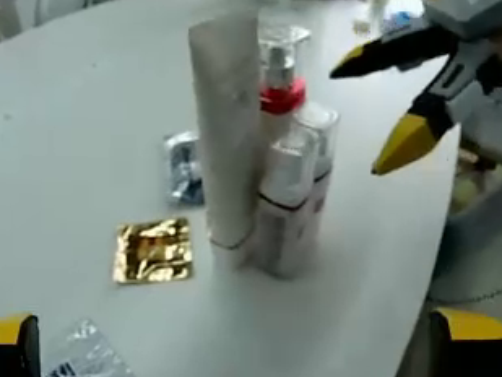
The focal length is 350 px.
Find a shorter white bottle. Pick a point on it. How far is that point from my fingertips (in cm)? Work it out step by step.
Where the fingertips would meet: at (215, 303), depth ≈ 12.4 cm
Shorter white bottle: at (288, 184), depth ≈ 19.2 cm
Forward = object depth − fingertip depth = 19.2 − 12.4 = 6.8 cm
Right of the fingertips ≈ 4.0 cm
Down from the fingertips ≈ -4.3 cm
Straight-line distance = √(forward² + right² + down²) = √(6.8² + 4.0² + (-4.3)²) = 9.0 cm
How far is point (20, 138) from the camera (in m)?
0.418
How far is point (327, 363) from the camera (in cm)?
19.8
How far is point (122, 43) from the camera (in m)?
0.700
